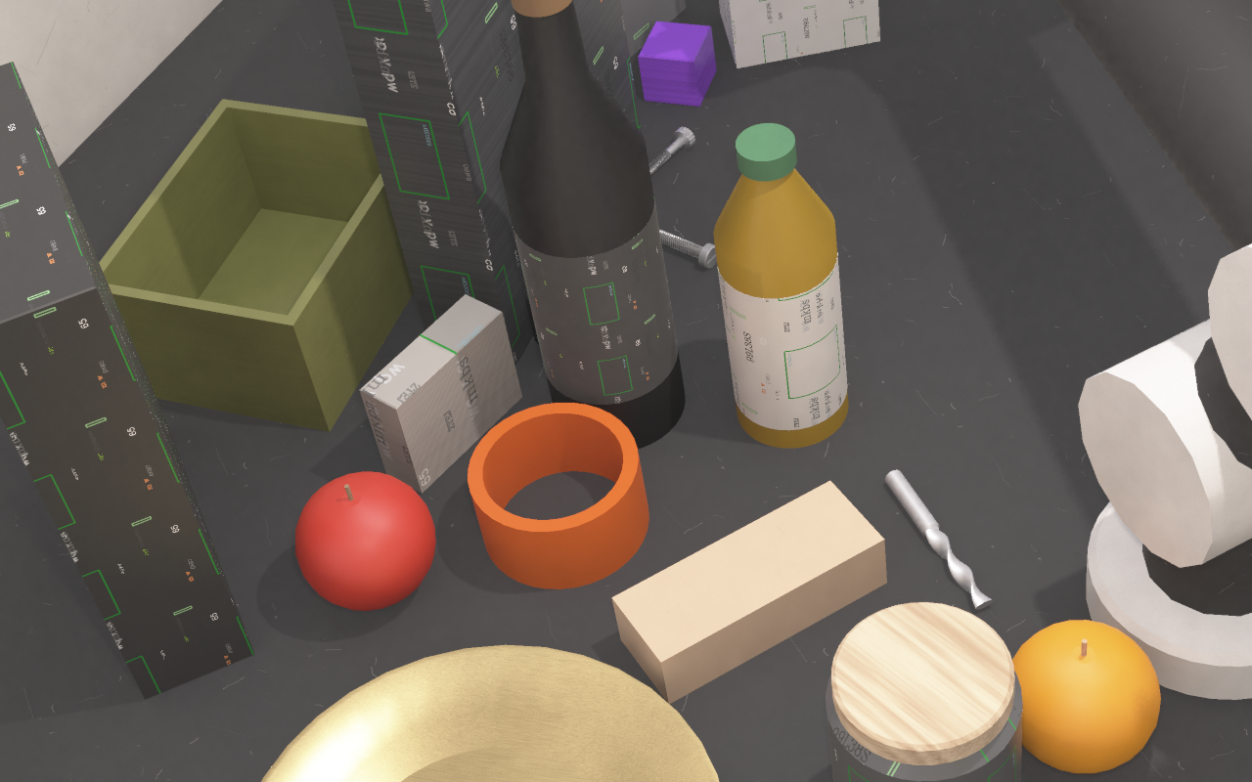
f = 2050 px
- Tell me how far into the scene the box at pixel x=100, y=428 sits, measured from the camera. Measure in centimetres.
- 94.7 centimetres.
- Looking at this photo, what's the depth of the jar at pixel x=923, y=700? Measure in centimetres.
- 88.9 centimetres.
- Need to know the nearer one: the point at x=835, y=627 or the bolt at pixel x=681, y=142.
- The point at x=835, y=627.
